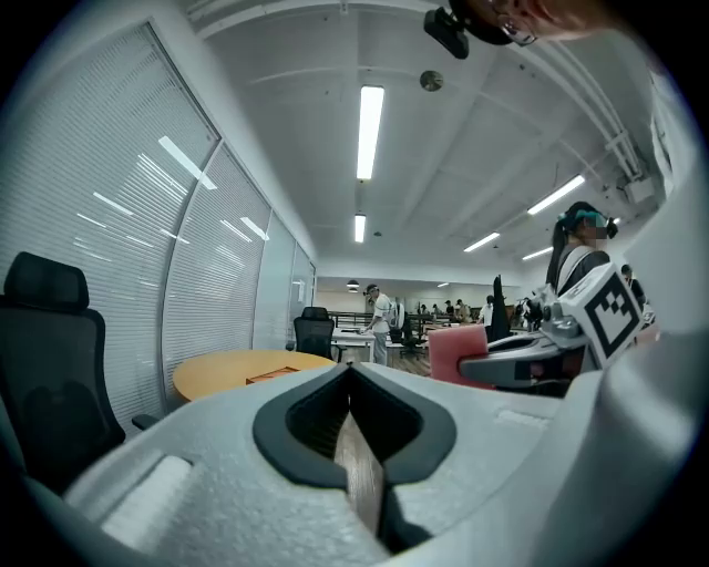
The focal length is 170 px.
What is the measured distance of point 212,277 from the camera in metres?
1.097

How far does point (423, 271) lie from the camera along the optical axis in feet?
17.007

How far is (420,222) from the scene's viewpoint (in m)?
4.307

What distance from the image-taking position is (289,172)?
2.356 m

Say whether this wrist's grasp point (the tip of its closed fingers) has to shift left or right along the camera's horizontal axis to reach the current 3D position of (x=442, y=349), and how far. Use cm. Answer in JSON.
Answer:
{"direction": "right", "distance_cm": 9.5}

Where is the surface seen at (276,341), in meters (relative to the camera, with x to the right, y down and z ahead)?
(-1.157, 0.913, 2.323)

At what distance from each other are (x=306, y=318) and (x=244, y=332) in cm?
76.0

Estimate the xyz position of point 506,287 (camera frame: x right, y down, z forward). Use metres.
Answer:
(5.921, 0.225, 5.087)

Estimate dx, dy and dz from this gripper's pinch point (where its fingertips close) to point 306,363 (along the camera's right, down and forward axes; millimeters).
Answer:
(-334, 525, 969)

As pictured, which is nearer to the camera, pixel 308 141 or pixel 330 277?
pixel 308 141

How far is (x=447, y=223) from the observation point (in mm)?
4189

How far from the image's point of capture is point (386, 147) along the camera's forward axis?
2.315m

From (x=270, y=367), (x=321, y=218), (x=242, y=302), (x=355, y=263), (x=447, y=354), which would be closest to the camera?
(x=447, y=354)

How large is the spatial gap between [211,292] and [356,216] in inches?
101.85

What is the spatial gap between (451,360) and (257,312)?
2.087 m

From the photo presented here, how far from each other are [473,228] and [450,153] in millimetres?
2878

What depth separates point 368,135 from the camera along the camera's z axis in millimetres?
1407

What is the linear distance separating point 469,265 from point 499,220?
1936mm

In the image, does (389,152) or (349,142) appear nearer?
(349,142)

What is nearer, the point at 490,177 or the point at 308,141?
the point at 308,141

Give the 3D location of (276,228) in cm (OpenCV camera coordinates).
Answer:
(-108.6, -75.4, 219.7)

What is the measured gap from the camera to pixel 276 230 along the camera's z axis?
2.218 m

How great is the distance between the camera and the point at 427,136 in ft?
6.588

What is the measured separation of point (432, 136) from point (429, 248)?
374.5 cm

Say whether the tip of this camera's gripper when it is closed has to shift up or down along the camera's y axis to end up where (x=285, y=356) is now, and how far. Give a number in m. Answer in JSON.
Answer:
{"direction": "down", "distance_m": 0.536}

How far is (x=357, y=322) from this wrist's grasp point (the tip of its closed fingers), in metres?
5.498

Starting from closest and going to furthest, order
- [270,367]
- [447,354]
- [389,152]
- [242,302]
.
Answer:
[447,354]
[270,367]
[242,302]
[389,152]
